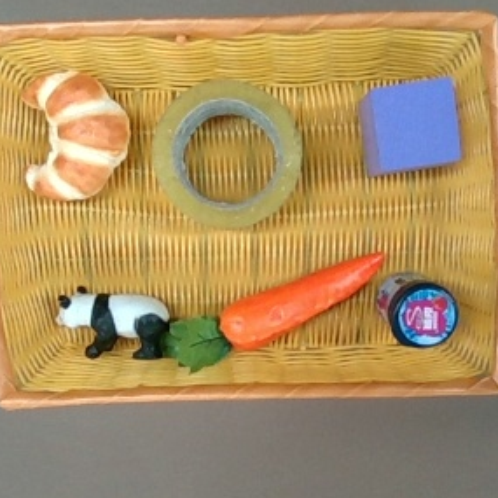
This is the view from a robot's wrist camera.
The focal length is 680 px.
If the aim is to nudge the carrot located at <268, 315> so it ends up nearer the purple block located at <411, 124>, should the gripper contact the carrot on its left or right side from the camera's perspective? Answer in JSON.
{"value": "left"}
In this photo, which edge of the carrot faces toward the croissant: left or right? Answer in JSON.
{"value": "left"}
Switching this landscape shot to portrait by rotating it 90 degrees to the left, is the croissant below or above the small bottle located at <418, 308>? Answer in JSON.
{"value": "below"}
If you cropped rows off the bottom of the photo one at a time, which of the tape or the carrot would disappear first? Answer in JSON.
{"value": "the carrot"}
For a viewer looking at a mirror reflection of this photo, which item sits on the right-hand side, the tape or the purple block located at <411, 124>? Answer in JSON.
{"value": "the tape"}
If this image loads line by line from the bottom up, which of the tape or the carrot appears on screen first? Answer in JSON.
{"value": "the carrot"}
